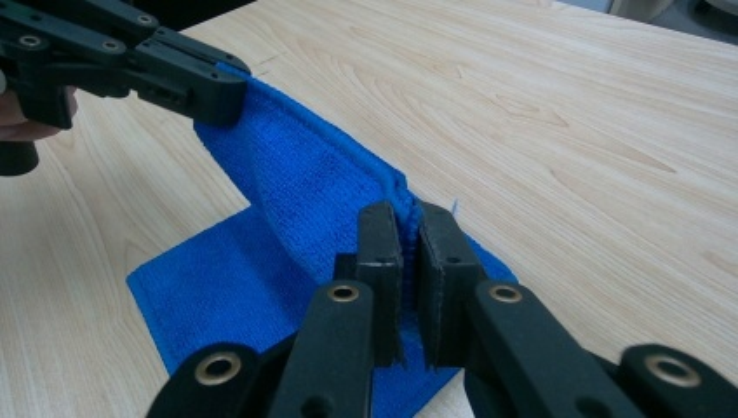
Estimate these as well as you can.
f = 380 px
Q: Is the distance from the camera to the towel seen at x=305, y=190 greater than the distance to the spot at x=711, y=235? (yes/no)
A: no
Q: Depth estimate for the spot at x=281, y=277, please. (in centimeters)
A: 20.3
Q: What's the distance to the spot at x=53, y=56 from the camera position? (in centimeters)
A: 13.1
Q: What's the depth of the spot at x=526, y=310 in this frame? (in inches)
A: 2.5
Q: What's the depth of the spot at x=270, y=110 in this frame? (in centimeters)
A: 15.3
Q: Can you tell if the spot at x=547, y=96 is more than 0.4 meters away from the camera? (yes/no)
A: no
